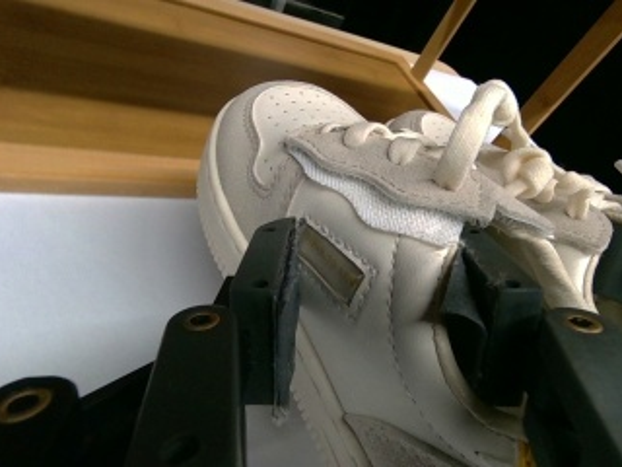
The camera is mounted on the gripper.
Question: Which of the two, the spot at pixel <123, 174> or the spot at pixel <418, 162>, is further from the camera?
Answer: the spot at pixel <123, 174>

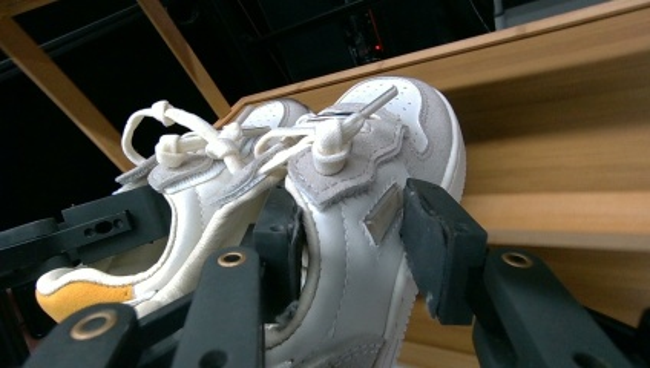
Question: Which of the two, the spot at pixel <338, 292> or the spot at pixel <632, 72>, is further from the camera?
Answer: the spot at pixel <632, 72>

